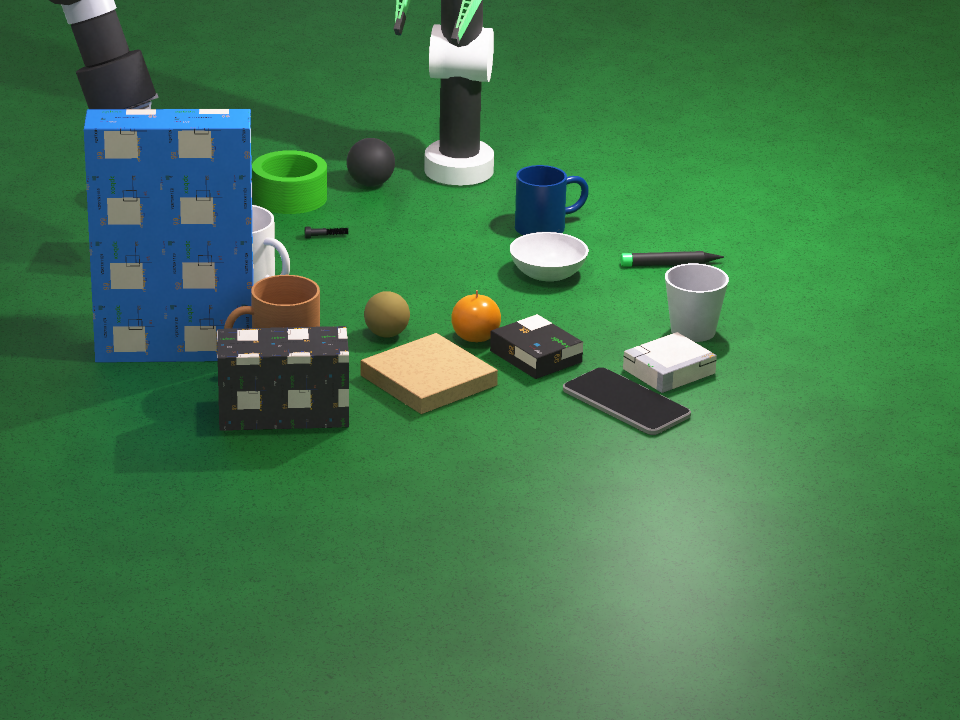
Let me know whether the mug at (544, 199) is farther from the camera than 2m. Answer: yep
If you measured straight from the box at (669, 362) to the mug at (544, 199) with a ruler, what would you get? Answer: 0.41m
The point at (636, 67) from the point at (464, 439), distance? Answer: 1.16m
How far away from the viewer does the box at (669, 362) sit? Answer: 3.34m
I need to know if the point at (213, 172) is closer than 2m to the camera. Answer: nope
